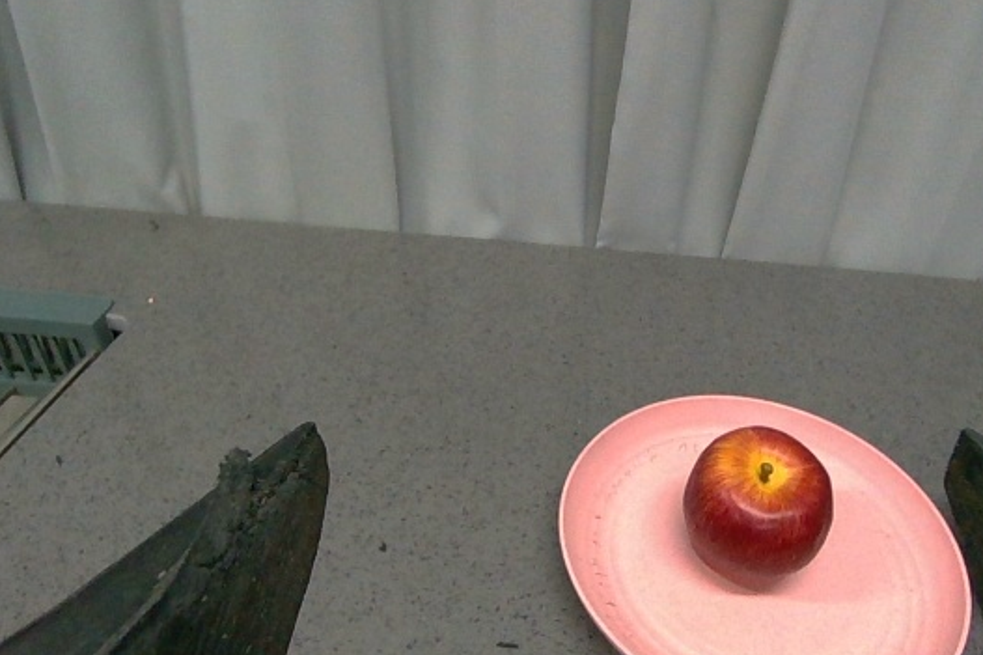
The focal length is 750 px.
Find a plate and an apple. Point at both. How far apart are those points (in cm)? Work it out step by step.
Plate: pixel (838, 650), depth ≈ 38.5 cm
Apple: pixel (760, 489), depth ≈ 38.7 cm
Offset across the image ≈ 9.3 cm
Depth offset = 38.7 - 38.5 = 0.2 cm
Total distance = √(offset across the image² + depth offset²) = √(9.3² + 0.2²) = 9.3 cm
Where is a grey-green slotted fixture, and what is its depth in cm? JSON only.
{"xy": [30, 340], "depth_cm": 61.8}
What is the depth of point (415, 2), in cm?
64.8
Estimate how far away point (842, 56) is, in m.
0.621
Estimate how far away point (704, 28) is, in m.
0.625
